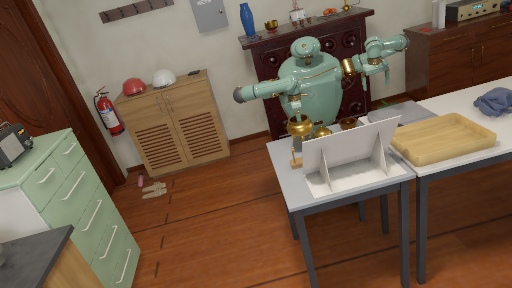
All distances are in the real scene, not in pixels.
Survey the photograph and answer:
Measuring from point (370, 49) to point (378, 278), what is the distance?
1.283 meters

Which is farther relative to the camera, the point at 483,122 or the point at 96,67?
the point at 96,67

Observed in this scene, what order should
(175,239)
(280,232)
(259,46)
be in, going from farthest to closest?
1. (259,46)
2. (175,239)
3. (280,232)

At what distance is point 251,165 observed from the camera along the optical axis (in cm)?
325.0

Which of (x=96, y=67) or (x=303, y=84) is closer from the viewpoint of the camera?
(x=303, y=84)

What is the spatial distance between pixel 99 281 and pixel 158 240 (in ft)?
3.026

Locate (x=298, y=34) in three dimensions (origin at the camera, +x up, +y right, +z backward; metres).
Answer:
(0.955, 0.371, -2.768)

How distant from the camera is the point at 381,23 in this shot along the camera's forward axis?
3.344 meters

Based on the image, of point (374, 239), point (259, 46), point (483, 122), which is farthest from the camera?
point (259, 46)

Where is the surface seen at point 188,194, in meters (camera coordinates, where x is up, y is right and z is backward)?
(-0.487, -0.651, -3.061)

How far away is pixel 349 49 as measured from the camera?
115.21 inches

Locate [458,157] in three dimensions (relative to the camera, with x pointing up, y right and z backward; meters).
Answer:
(-0.059, 0.888, -1.392)

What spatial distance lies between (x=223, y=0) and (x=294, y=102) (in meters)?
1.948

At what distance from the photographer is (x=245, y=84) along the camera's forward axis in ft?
11.330

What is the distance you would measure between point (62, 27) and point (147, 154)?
142.5cm

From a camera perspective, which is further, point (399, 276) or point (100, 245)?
point (100, 245)

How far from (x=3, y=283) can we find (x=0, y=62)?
1.752 m

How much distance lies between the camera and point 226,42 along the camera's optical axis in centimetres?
323.3

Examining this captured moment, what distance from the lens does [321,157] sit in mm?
1405

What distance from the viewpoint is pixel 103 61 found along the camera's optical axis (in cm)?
316.6

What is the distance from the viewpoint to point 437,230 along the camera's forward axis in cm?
202.8

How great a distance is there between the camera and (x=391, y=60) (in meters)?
3.541

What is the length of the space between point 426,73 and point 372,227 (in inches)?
74.63
